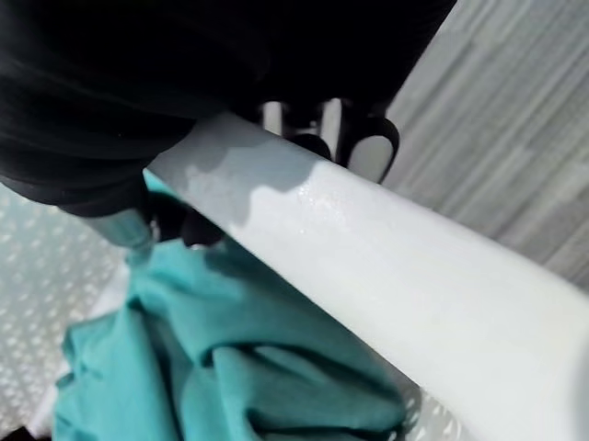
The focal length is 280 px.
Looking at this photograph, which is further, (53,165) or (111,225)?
(111,225)

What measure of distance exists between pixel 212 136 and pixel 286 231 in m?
0.034

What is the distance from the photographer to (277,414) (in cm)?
10.2

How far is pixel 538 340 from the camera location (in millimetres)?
46

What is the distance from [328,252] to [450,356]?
0.030 m

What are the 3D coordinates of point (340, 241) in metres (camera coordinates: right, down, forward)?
(0.011, 0.002, 0.060)

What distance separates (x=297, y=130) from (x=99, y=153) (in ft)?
0.196

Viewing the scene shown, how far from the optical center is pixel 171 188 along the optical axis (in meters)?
0.087

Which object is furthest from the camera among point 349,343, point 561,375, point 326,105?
point 349,343

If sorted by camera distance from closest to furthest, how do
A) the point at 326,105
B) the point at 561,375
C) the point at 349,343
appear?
1. the point at 561,375
2. the point at 326,105
3. the point at 349,343

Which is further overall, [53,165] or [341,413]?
[341,413]

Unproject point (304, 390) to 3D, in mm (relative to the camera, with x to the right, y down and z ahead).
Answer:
(7, 63, 110)

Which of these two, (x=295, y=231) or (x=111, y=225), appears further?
(x=111, y=225)

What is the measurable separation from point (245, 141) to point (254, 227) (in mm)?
22

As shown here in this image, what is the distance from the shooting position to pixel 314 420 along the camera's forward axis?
0.107m

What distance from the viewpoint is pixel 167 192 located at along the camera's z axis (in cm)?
10.4

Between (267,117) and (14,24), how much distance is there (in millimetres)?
63

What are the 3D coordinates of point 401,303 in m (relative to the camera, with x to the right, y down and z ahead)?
(0.022, 0.014, 0.054)

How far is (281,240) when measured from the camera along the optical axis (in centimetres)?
6.8

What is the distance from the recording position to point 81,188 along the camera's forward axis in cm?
6.4

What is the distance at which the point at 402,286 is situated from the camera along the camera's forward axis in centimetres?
5.4

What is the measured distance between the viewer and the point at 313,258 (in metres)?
0.064
